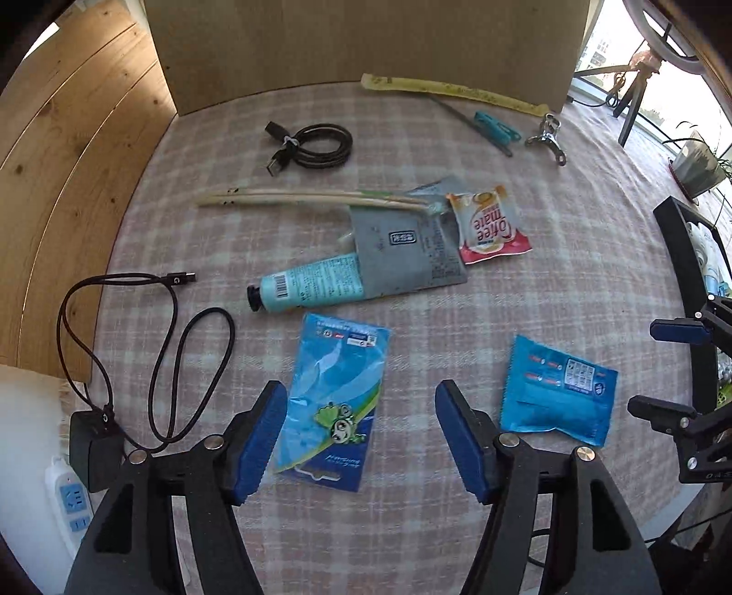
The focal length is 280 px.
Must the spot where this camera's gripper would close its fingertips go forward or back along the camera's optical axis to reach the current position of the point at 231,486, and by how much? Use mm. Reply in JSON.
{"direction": "back", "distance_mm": 74}

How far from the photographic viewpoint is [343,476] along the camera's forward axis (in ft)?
0.54

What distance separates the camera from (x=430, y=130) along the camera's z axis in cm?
24.8

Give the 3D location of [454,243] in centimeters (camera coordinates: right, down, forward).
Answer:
(7.0, -5.0, 20.5)

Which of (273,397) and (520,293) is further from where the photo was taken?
(520,293)

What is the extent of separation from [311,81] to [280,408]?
378 mm

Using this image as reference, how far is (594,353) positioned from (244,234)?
311 mm

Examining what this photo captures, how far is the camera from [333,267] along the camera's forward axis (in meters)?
0.20

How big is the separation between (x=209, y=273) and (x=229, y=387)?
96 millimetres

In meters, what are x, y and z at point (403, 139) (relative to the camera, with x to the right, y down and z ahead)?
(0.041, -0.169, 0.245)

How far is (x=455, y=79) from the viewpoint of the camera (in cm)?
25.9

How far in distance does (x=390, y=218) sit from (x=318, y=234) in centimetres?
5.8

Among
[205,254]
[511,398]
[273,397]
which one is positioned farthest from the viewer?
[205,254]

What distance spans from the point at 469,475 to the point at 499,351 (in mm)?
131

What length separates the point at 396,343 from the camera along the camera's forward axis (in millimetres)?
189

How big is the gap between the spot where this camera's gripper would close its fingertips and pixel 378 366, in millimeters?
56

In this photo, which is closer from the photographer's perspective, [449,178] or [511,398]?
[511,398]

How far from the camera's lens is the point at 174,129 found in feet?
0.91

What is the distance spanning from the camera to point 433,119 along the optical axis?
0.830 ft

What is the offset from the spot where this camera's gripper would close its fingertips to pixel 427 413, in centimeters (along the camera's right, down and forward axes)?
(4.3, 3.5, 4.3)

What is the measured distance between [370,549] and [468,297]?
0.20 meters

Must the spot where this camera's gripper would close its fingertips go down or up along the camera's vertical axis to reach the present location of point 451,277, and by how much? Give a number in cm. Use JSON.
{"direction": "up", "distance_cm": 5.7}

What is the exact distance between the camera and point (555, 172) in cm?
22.4

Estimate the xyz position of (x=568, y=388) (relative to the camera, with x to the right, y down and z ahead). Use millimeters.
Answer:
(156, 61, 166)

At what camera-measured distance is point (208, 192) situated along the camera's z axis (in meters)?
0.23

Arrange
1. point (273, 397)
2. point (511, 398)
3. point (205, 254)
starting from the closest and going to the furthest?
1. point (273, 397)
2. point (511, 398)
3. point (205, 254)

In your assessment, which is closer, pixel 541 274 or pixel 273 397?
pixel 273 397
